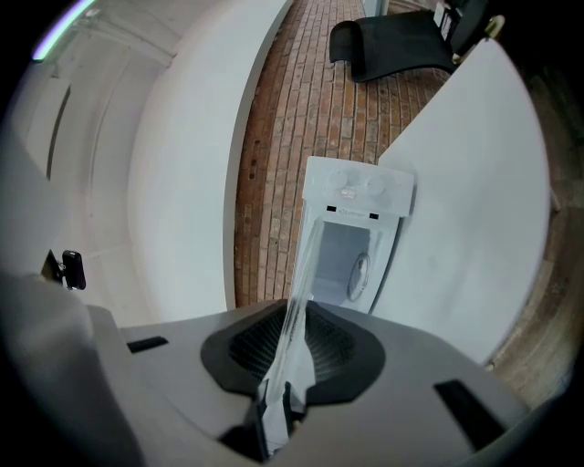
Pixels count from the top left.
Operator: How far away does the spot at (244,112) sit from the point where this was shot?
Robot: 57 centimeters
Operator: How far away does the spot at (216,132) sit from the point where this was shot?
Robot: 57 centimeters
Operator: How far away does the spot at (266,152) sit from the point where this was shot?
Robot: 67 centimeters
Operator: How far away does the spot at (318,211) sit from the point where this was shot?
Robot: 32 centimeters
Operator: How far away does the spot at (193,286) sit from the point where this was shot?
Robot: 80 centimeters
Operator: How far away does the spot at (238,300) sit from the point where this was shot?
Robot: 91 centimeters
